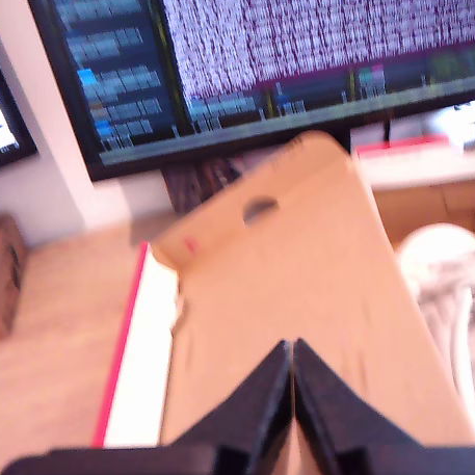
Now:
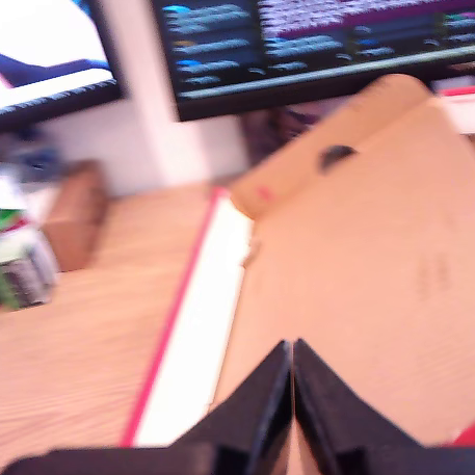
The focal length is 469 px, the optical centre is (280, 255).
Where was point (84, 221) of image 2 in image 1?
out of view
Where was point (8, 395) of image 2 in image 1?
out of view
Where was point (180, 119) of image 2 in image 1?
[94, 177]
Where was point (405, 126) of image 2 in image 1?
[321, 188]
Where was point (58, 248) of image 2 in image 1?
out of view
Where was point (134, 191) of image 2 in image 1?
[51, 238]
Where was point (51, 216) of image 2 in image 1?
out of view
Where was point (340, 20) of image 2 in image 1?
[252, 78]
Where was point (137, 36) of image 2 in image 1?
[41, 88]
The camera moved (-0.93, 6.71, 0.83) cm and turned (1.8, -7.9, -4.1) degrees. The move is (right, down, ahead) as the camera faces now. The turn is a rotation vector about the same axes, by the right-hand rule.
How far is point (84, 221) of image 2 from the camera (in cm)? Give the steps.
In image 1: out of view, so can't triangulate
Depth ≈ 47.9 cm
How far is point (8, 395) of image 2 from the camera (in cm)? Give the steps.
In image 1: out of view, so can't triangulate
Depth ≈ 33.5 cm
